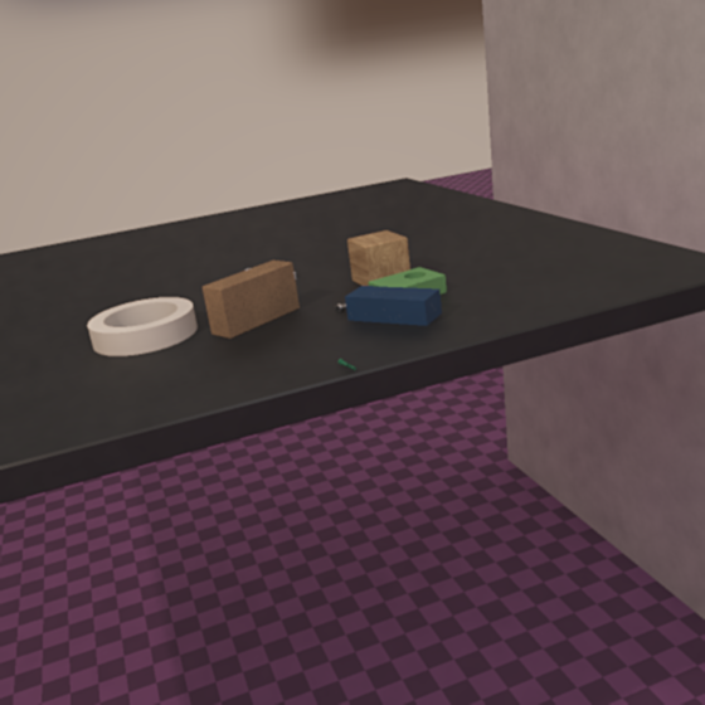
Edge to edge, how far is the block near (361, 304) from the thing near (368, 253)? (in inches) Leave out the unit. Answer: 2
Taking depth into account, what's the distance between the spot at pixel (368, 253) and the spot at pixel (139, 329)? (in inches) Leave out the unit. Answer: 10
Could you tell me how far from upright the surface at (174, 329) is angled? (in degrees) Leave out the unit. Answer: 1
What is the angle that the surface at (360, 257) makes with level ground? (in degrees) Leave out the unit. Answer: 89
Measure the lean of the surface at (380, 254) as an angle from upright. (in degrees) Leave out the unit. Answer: 0
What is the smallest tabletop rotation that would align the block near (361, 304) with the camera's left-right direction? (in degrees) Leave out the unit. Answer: 29
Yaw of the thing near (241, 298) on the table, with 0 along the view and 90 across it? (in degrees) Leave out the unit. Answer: 45
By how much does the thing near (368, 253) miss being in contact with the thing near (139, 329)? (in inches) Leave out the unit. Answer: 7
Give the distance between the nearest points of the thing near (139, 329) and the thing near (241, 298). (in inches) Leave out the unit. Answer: 1
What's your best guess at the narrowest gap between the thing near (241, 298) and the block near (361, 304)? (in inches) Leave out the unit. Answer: 3
